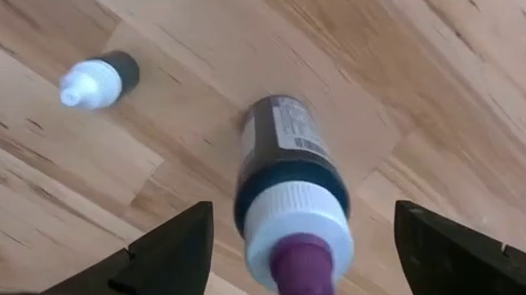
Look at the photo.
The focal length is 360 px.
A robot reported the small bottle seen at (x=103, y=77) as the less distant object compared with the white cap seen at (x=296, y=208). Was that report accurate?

No.

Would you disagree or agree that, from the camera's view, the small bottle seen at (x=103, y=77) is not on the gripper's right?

Agree.

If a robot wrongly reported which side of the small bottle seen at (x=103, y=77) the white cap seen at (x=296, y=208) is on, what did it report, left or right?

Left.

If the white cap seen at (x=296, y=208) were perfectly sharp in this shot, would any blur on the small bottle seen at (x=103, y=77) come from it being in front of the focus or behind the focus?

Behind the focus.

